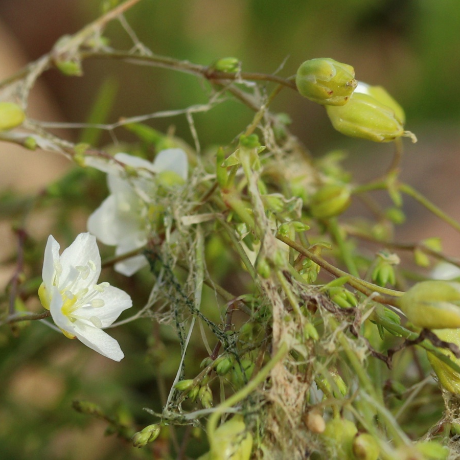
The white flower at [135, 202]: how long? Answer in centimetres. Leave out the unit.
Answer: 1.1
What is the Euclidean distance between the white flower at [135, 202] and the white flower petal at [80, 259]? Answer in centimetres. Leave out the unit.
Answer: 1.3
